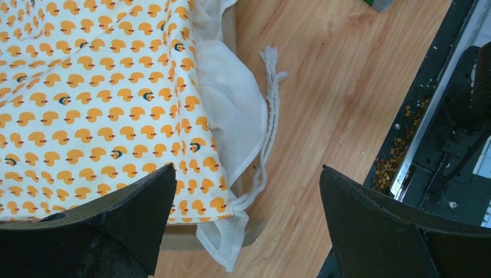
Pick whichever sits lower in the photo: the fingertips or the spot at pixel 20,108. In the photo, the fingertips appear lower than the spot at pixel 20,108.
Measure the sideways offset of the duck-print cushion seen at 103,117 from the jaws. 15.9 cm left, roughly.
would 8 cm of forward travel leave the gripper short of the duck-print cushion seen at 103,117 yes
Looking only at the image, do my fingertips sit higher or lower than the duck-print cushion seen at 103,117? In the image, the fingertips appear lower than the duck-print cushion seen at 103,117.
